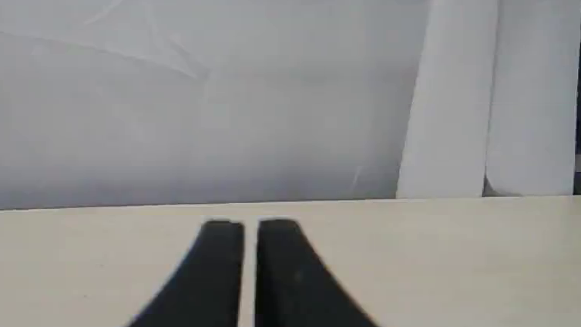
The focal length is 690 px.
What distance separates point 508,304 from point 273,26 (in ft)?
1.15

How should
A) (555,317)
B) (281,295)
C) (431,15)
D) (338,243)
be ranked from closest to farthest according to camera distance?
(281,295), (555,317), (338,243), (431,15)

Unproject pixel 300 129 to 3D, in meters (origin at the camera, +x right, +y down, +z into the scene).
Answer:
(0.012, -0.038, 0.770)

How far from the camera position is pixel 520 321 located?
564 mm

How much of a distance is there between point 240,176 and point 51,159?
0.680 feet

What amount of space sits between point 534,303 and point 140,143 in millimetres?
412

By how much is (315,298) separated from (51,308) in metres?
0.49

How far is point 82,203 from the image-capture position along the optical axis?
0.75 meters

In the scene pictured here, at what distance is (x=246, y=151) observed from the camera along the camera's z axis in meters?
0.77

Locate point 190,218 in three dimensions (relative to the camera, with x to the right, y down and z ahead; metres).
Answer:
(-0.101, 0.056, 0.695)

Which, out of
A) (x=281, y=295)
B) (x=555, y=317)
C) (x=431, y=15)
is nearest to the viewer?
(x=281, y=295)

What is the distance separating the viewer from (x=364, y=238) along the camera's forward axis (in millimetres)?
682

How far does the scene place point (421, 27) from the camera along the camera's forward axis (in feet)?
2.48

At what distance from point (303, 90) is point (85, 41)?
9.41 inches

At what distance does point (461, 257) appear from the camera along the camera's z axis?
0.66 metres

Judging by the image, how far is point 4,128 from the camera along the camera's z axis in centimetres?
70.2

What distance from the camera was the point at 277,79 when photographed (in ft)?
2.44

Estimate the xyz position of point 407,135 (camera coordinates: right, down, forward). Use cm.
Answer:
(13.1, -3.2, 79.0)

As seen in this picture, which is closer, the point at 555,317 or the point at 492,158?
the point at 555,317

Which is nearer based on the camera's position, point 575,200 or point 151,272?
point 151,272

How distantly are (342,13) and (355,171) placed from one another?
183 millimetres

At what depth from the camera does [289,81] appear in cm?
74.7
